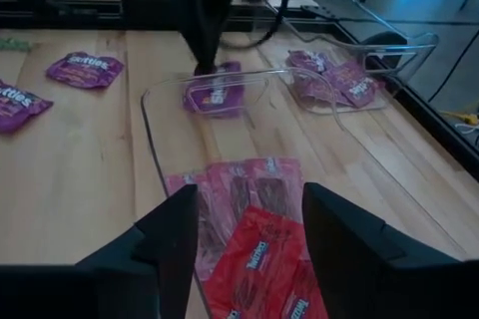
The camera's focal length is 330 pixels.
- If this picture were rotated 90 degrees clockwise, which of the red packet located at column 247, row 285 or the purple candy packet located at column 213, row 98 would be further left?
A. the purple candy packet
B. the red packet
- B. the red packet
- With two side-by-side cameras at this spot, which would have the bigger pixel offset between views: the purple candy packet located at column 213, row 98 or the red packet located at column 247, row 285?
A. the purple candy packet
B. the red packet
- B. the red packet
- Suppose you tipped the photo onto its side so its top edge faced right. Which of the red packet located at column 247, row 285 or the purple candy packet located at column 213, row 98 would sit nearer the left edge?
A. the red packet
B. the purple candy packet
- A. the red packet
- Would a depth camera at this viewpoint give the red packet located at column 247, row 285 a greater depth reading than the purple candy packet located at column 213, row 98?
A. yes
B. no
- B. no
